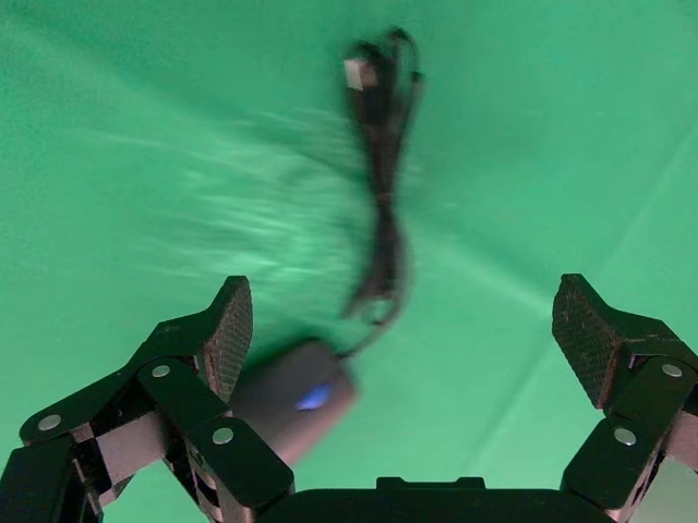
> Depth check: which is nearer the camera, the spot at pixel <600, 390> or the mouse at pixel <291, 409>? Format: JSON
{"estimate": "spot at pixel <600, 390>"}
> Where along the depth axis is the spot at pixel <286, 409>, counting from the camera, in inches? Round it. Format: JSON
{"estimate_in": 10}
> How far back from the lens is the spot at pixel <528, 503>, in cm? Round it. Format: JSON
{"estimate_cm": 7}
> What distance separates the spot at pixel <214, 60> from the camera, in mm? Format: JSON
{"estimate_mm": 216}
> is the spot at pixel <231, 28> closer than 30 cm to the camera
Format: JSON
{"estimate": true}
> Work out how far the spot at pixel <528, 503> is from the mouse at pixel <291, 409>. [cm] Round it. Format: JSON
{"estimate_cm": 20}
